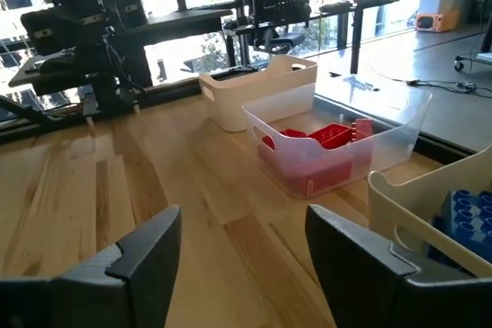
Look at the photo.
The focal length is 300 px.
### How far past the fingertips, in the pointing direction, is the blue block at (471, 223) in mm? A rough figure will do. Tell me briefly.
91 mm or so.

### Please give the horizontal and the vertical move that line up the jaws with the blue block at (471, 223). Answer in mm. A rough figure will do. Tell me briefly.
Roughly 173 mm right and 59 mm down.

